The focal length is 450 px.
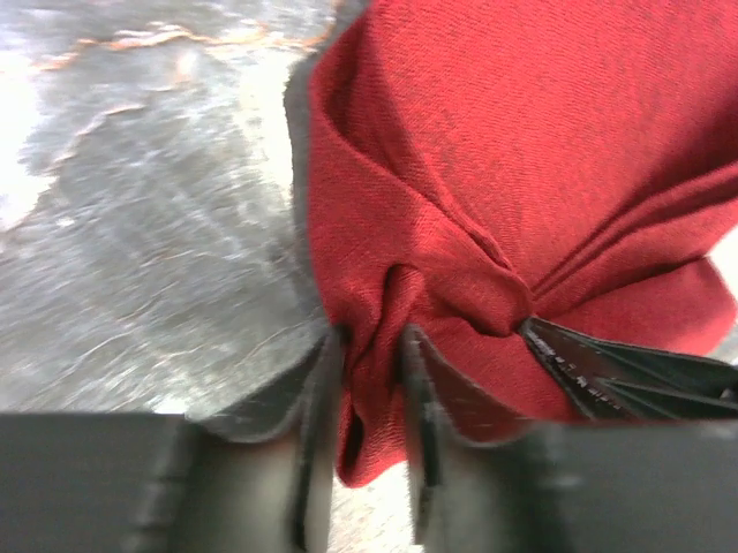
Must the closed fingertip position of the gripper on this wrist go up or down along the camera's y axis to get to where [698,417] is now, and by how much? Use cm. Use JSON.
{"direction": "down", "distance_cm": 2.9}

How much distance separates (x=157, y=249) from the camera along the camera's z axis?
0.372ft

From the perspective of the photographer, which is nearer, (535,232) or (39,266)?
(39,266)

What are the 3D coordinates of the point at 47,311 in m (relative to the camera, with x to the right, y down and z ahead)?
(-0.079, 0.008, 0.107)

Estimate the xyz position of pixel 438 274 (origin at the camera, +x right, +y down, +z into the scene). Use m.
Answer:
(0.020, -0.001, 0.147)

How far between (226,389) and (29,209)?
0.242 ft

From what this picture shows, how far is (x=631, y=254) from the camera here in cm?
20.3

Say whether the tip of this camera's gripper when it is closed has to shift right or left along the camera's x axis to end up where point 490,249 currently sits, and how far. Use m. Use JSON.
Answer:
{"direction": "right", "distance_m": 0.042}

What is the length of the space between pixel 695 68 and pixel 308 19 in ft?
0.535

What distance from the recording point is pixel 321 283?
137 millimetres

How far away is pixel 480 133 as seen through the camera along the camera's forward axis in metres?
0.143

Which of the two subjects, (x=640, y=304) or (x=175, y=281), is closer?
(x=175, y=281)

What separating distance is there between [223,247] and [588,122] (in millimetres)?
136

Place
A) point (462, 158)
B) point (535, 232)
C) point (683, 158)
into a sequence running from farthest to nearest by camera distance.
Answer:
point (683, 158) > point (535, 232) > point (462, 158)

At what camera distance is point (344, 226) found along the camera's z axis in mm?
127

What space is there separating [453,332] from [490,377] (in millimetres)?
20

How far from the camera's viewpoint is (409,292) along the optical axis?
140 millimetres

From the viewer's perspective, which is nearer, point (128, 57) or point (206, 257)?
point (128, 57)

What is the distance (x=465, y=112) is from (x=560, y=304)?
105 millimetres

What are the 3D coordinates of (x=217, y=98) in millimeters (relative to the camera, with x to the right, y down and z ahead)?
(-37, -42, 105)

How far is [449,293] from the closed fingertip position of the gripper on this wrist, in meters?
0.030

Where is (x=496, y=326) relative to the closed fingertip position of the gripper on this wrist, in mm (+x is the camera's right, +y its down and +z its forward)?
(46, -1, 18)

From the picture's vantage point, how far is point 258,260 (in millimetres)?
128

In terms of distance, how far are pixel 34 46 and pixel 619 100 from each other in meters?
0.178

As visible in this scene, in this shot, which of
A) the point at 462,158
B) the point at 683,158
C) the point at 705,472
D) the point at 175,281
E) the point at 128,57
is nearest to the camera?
the point at 705,472

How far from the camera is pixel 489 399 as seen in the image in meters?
0.086

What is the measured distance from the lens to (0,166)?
0.298 ft
